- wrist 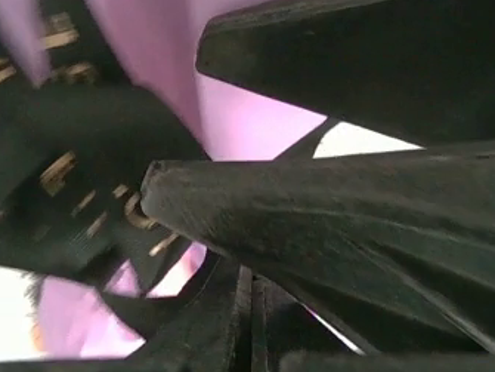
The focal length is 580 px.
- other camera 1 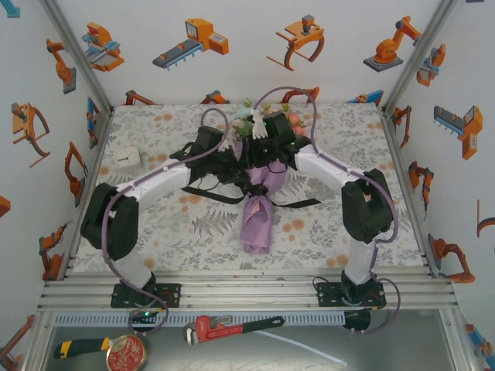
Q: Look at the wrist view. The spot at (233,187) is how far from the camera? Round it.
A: 3 inches
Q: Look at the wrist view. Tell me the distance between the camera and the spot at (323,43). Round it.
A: 4 inches
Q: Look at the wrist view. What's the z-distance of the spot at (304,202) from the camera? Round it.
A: 3 inches
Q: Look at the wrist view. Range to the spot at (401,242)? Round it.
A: 3 inches
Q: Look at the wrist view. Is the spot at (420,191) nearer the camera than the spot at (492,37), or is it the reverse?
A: the spot at (420,191)
